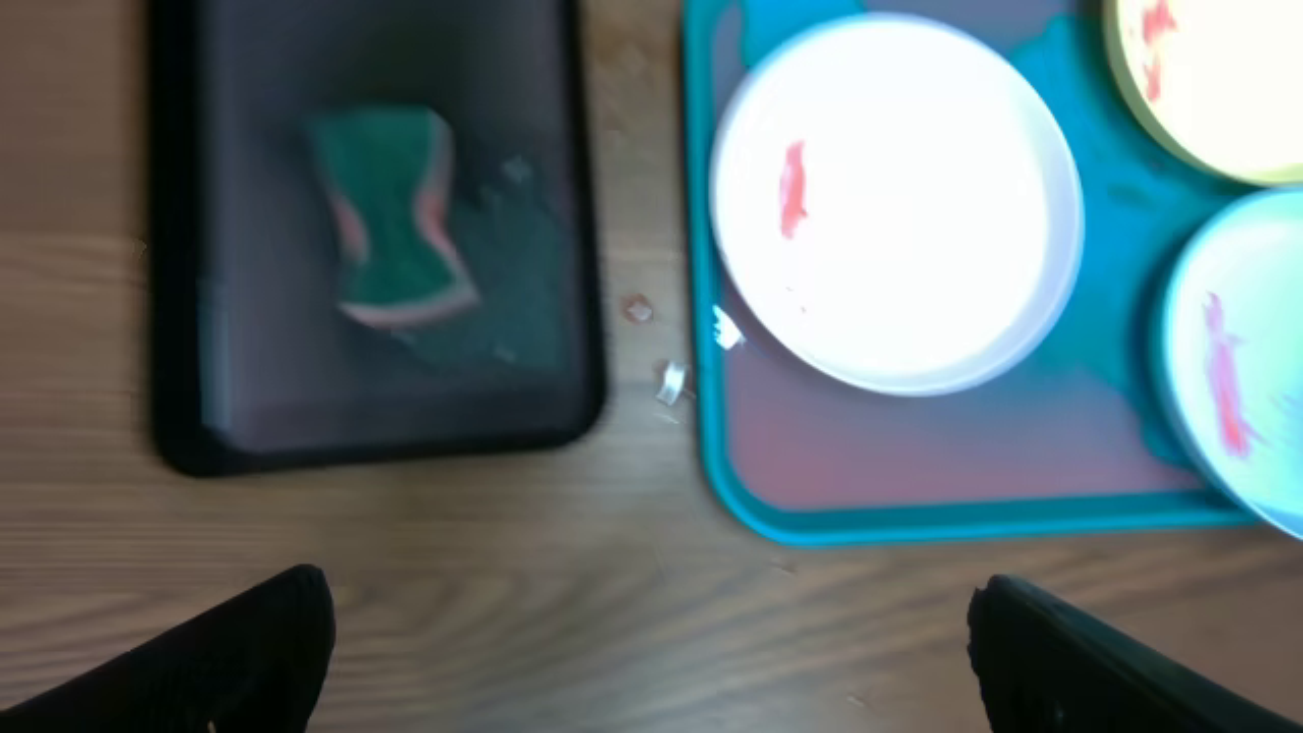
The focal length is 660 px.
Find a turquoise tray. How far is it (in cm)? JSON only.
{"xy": [919, 459], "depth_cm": 33.1}
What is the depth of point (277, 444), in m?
0.297
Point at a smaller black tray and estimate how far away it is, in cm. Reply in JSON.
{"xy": [367, 408], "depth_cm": 30.3}
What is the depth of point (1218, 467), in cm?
32.7
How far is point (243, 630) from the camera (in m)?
0.075
